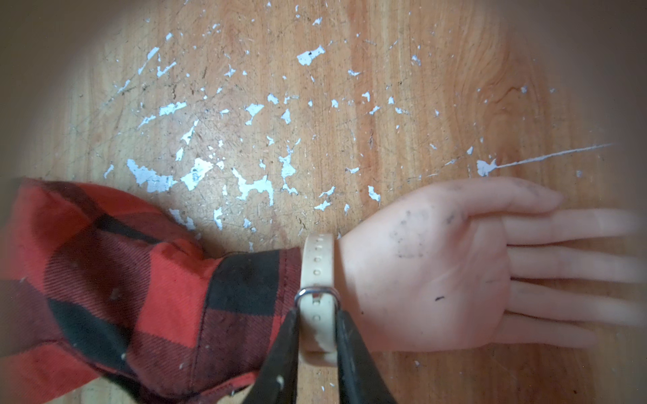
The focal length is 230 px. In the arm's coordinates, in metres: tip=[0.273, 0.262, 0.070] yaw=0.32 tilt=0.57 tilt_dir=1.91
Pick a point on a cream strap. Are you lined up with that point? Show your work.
Cream strap: at (317, 296)
Spot straight below the gripper: (318, 326)
Gap right in the picture ≈ 0.000 m
Gap up in the picture ≈ 0.013 m
Picture right, in the arm's axes = (cos(yaw), sin(yaw)) = (cos(0.32), sin(0.32)) = (0.949, 0.315)
Picture up, in the arm's axes = (-sin(yaw), cos(yaw)) = (-0.315, 0.949)
Move = gap right × picture right + gap up × picture up = 0.000 × (0.949, 0.315) + 0.013 × (-0.315, 0.949) = (-0.004, 0.012) m
New position = tip + move = (0.273, 0.262) + (-0.004, 0.012) = (0.269, 0.274) m
Distance to move = √((-0.004)² + 0.012²) = 0.013 m
Lined up (within 0.02 m)? 0.013 < 0.02, so yes
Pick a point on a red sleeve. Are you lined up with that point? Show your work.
Red sleeve: at (118, 305)
Spot straight below the gripper: (318, 326)
Gap right in the picture ≈ -0.085 m
Gap up in the picture ≈ 0.008 m
Picture right, in the arm's axes = (cos(yaw), sin(yaw)) = (cos(0.32), sin(0.32)) = (0.949, 0.315)
Picture up, in the arm's axes = (-sin(yaw), cos(yaw)) = (-0.315, 0.949)
Move = gap right × picture right + gap up × picture up = -0.085 × (0.949, 0.315) + 0.008 × (-0.315, 0.949) = (-0.083, -0.019) m
New position = tip + move = (0.273, 0.262) + (-0.083, -0.019) = (0.190, 0.243) m
Distance to move = √((-0.083)² + (-0.019)²) = 0.085 m
Lined up (within 0.02 m)? 0.085 ≥ 0.02, so no
